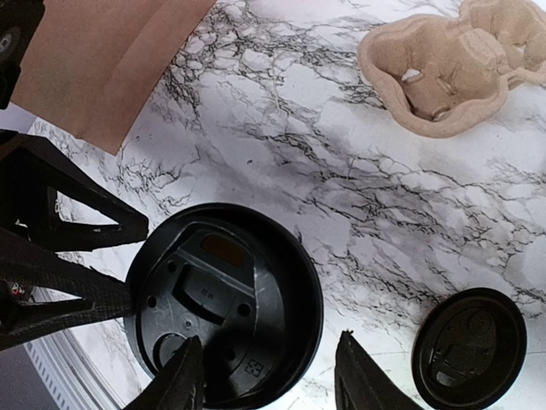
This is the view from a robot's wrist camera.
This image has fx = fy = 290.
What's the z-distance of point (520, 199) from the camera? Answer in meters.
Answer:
0.173
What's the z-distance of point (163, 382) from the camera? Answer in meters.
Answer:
0.064
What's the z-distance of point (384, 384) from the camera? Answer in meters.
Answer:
0.061
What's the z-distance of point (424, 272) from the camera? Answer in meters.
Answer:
0.188
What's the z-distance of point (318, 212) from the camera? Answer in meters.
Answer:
0.223
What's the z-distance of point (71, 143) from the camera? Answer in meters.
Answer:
0.351
